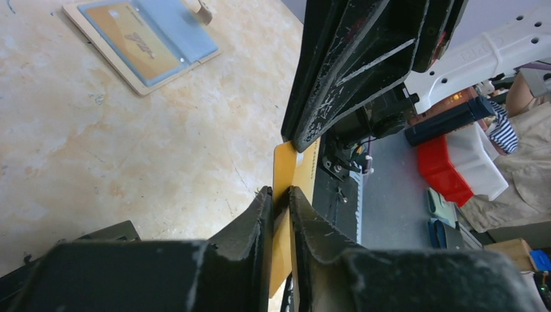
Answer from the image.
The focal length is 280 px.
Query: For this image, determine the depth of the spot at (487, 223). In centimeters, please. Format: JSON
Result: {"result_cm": 108.0}
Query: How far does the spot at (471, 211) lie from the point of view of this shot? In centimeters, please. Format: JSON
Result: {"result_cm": 108.2}
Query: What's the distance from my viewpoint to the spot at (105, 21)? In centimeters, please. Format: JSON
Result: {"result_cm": 28.6}
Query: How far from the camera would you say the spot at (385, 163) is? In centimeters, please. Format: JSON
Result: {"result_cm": 63.0}
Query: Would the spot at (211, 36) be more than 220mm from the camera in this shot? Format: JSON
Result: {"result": true}
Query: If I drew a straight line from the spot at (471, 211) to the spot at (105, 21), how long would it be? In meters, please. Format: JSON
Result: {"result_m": 1.270}
